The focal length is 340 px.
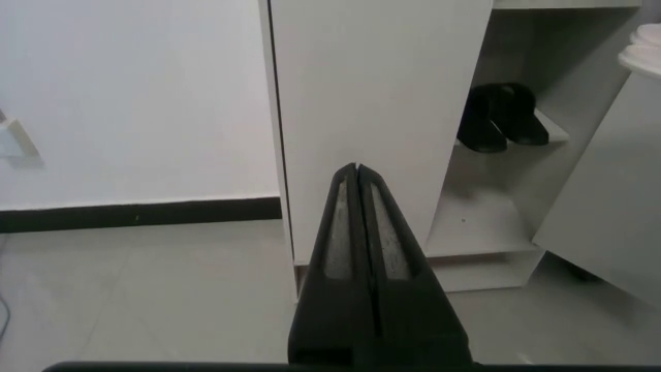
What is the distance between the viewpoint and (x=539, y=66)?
0.662m

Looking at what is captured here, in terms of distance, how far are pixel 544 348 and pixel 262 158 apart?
0.727 m

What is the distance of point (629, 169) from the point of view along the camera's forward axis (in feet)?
1.677

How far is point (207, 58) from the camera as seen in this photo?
65.6 cm

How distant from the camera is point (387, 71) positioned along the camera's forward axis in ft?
1.357

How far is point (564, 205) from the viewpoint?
601mm

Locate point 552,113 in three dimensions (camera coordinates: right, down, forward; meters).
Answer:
(0.421, -0.145, 0.633)

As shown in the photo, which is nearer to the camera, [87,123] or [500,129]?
[500,129]

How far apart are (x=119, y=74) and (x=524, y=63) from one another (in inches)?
32.41

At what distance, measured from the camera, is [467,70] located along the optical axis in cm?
42.6

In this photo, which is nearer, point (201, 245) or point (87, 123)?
point (87, 123)

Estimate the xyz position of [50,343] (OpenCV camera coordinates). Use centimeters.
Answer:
(-56.0, 30.9, 68.3)

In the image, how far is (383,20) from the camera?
14.76 inches

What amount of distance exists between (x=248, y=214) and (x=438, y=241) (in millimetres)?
487

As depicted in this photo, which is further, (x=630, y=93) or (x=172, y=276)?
(x=172, y=276)

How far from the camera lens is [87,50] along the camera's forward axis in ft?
2.071

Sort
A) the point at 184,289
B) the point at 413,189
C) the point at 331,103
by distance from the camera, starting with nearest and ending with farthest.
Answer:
the point at 331,103, the point at 413,189, the point at 184,289

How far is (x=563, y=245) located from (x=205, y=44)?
0.779 meters

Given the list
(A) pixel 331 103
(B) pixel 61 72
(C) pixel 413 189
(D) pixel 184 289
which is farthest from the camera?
(D) pixel 184 289

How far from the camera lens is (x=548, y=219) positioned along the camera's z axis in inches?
24.99

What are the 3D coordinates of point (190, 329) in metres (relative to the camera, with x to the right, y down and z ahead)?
(-0.286, 0.288, 0.704)

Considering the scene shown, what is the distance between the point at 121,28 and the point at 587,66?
2.647 feet

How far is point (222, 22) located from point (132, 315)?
62.8cm
